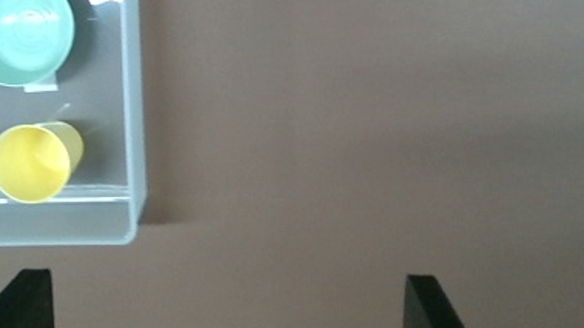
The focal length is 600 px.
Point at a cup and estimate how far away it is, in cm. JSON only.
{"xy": [36, 159], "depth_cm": 61.8}
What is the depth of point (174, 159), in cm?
65.2
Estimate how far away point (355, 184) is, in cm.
65.7
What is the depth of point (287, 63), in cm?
64.3
